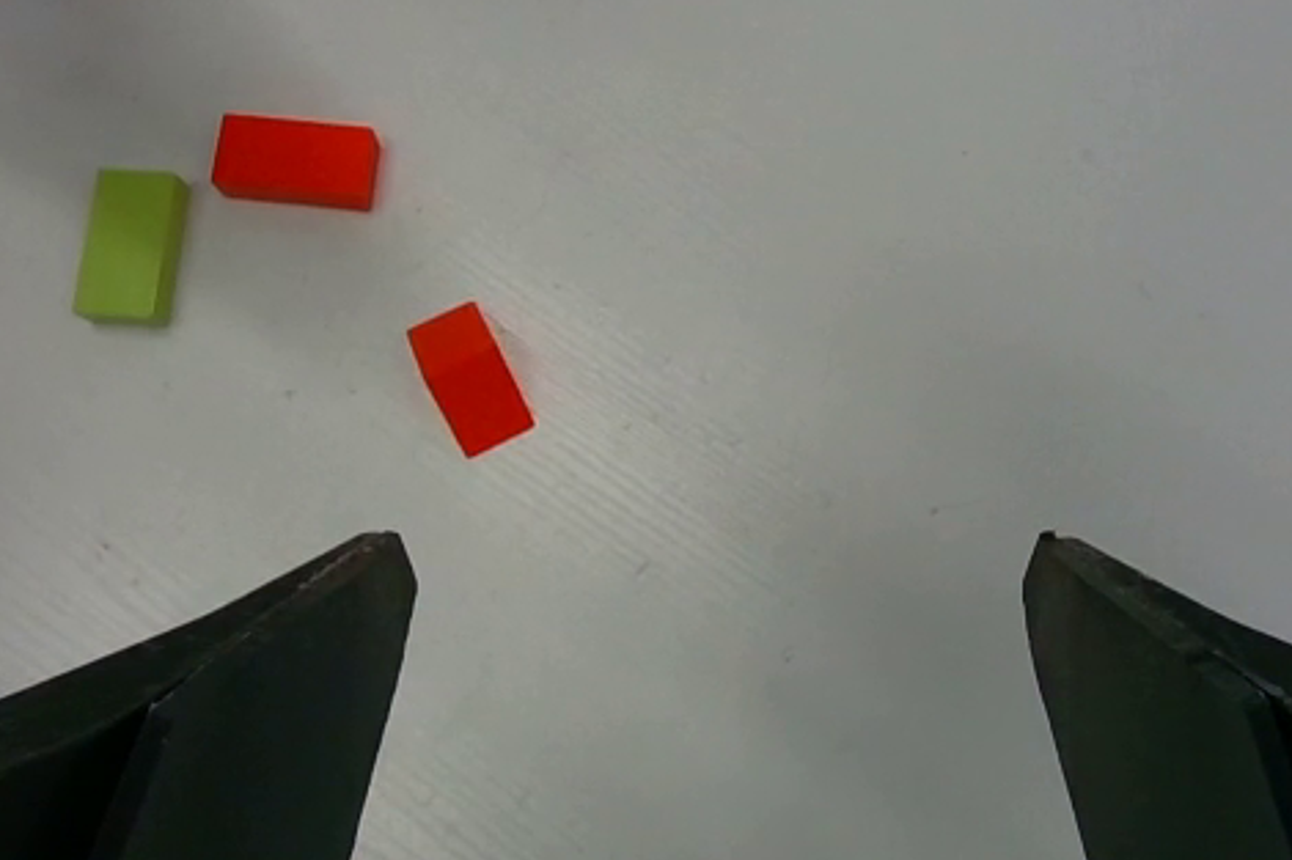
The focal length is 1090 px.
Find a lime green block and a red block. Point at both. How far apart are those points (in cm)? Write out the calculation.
Lime green block: pixel (130, 259), depth: about 34.4 cm
Red block: pixel (301, 163), depth: about 35.3 cm
Gap across the image: about 6.1 cm
Depth gap = 35.3 - 34.4 = 0.9 cm
Distance = sqrt(gap across the image^2 + depth gap^2) = sqrt(6.1^2 + 0.9^2) = 6.2 cm
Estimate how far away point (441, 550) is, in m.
0.344
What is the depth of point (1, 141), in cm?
36.0
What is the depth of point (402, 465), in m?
0.349
